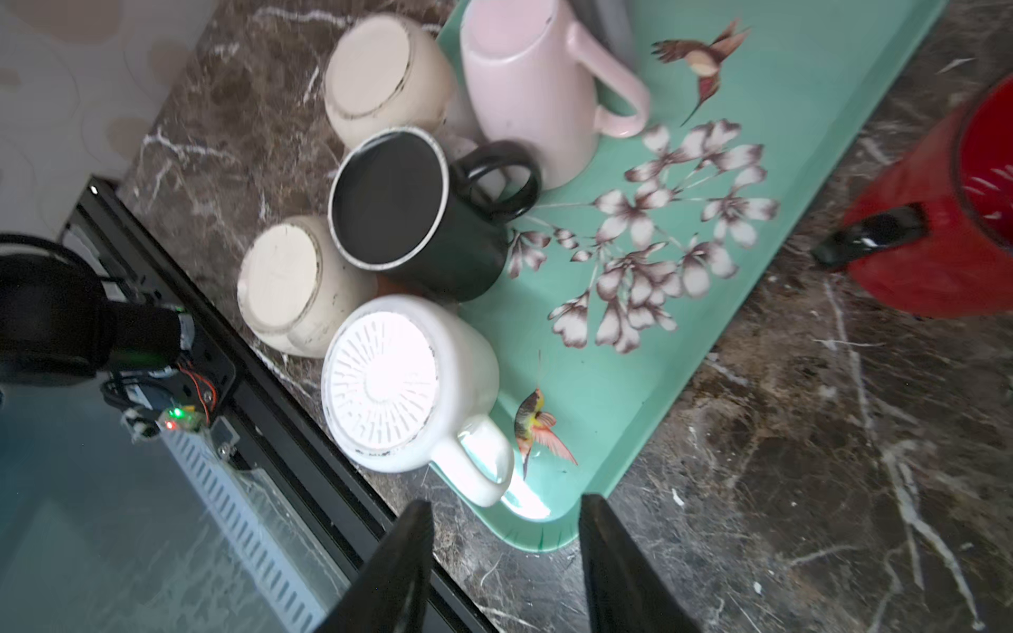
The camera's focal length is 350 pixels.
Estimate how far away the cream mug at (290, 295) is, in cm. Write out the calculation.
True size ≈ 7.2 cm
Edges: (257, 335), (334, 245)
Apparent size = sqrt((334 - 257)^2 + (335 - 245)^2) = 118 px
Depth = focal length * true size / apparent size = 350 * 7.2 / 118 = 21.4 cm
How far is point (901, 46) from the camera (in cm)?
20.7
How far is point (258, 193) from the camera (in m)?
0.379
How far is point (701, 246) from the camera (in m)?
0.234
